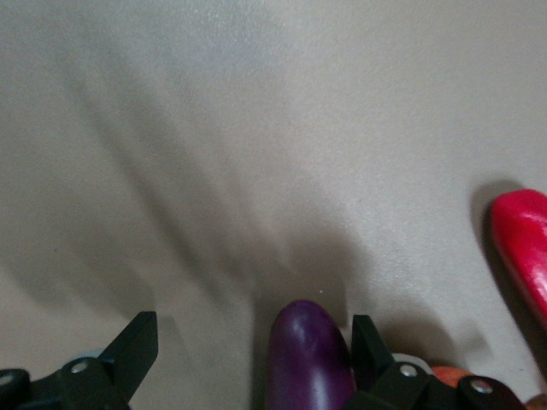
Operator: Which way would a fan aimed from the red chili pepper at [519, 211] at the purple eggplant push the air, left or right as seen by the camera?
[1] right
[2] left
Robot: 2
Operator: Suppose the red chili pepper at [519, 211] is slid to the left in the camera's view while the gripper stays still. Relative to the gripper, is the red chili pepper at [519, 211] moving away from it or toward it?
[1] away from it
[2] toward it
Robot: 2
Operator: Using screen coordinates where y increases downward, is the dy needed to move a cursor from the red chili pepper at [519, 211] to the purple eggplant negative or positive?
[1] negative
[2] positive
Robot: 2
